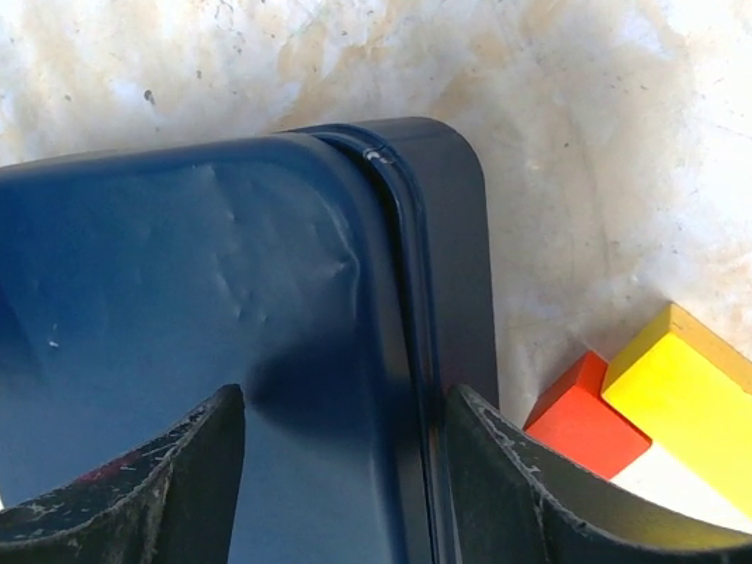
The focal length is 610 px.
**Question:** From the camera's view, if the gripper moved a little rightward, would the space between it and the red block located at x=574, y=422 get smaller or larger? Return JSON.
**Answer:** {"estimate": "smaller"}

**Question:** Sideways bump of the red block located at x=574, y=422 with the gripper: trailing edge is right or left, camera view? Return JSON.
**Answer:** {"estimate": "left"}

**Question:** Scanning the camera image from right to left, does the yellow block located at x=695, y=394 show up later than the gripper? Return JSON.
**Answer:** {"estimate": "no"}

